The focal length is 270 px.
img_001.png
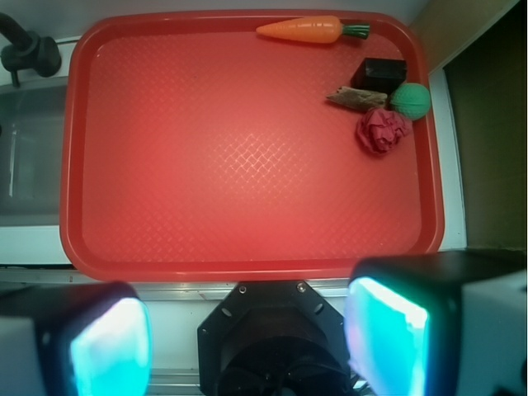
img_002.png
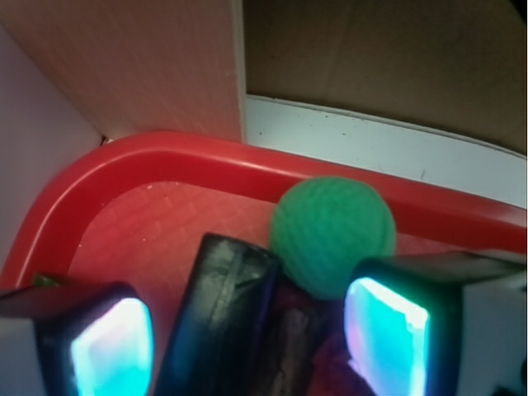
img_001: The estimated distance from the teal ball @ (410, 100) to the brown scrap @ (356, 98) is 0.055 m.
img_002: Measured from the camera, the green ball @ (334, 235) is 0.077 m away.
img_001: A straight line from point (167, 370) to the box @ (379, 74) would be 0.387 m long.
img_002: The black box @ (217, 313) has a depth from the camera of 0.069 m.
